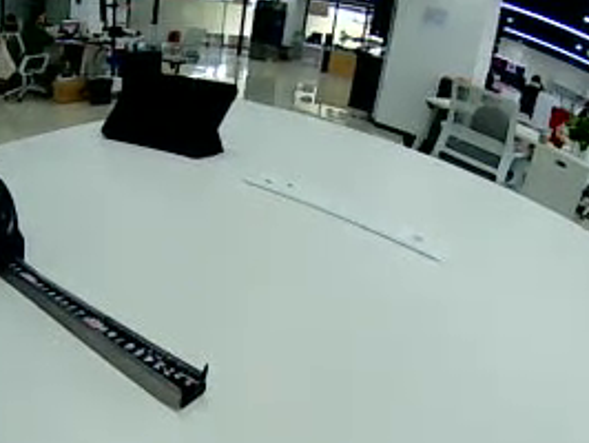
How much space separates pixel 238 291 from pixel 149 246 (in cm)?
11.4

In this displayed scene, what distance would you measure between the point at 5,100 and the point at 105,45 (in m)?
1.26

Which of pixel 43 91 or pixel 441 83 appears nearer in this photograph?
pixel 43 91

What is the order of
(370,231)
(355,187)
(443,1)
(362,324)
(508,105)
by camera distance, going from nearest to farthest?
(362,324) < (370,231) < (355,187) < (508,105) < (443,1)

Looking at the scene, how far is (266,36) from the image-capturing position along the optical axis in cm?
618.6

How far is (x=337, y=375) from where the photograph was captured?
0.34m

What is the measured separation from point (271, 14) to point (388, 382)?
21.366 feet

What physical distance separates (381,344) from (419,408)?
0.248ft

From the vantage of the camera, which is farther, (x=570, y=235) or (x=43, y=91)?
(x=43, y=91)

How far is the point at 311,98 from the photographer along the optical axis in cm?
571.3

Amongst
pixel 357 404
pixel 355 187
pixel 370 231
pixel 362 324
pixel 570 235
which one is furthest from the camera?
pixel 570 235

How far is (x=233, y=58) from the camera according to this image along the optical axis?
594.0 centimetres

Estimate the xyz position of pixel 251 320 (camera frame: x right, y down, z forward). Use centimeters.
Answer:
(-3.6, 8.2, 38.6)

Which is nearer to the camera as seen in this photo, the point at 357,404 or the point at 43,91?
the point at 357,404

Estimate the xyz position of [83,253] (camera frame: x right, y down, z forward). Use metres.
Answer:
(-0.209, 0.026, 0.437)

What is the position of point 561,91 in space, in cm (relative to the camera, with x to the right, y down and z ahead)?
(373.2, -201.8, 565.9)

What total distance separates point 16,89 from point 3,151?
183.07 inches

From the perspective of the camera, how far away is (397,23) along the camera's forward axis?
540.7cm

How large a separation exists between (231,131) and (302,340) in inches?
26.37

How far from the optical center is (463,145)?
2.88 metres

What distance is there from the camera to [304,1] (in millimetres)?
6303

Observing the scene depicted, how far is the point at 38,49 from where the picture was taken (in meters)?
4.51

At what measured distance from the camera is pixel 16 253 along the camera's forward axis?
1.269 ft
